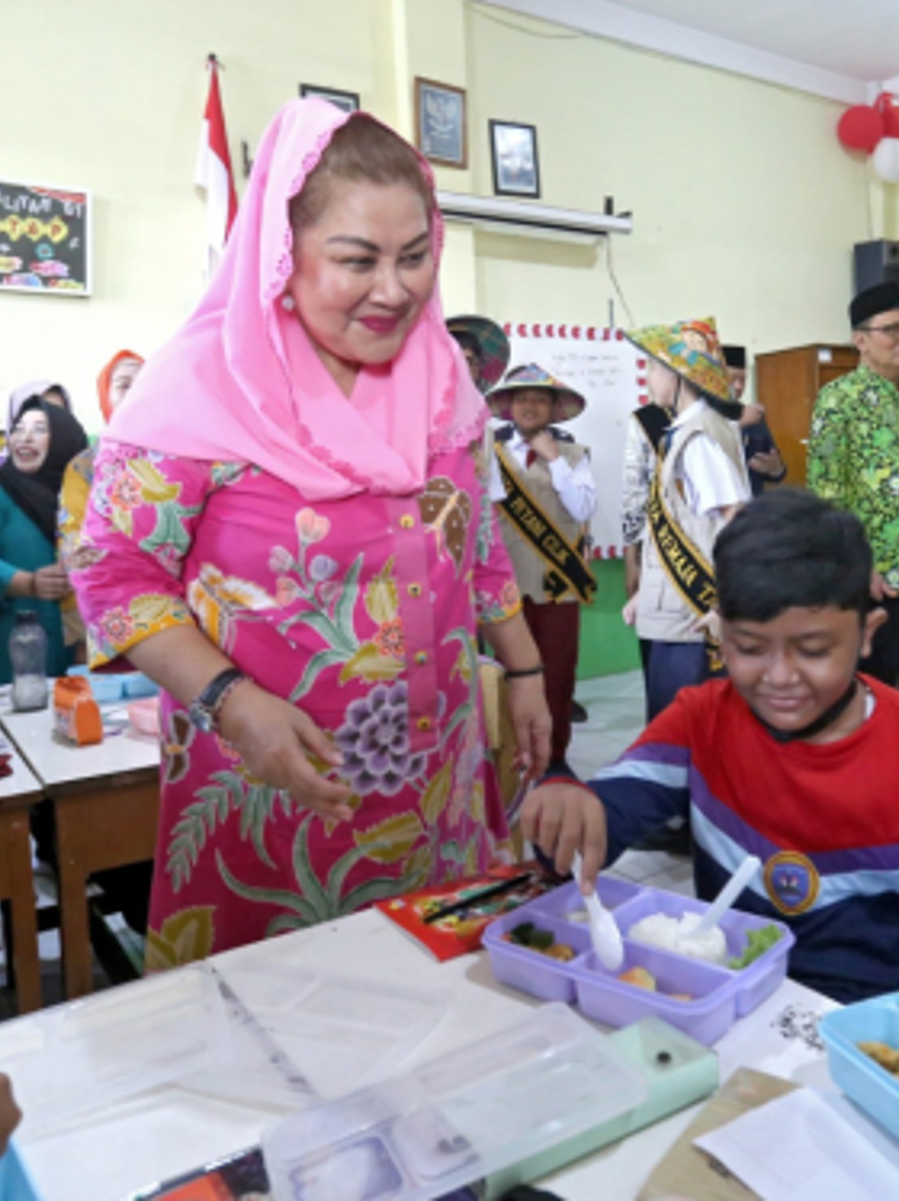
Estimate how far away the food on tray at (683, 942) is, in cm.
101.6
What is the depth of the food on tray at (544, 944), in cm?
104.6
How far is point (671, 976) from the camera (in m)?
0.971
